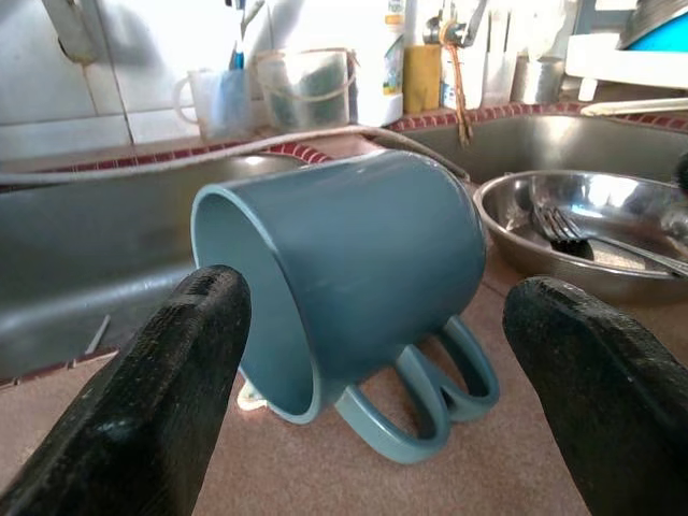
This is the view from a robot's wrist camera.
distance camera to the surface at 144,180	46.3 cm
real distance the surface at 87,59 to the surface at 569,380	49.7 cm
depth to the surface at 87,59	41.6 cm
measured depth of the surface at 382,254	13.9 cm
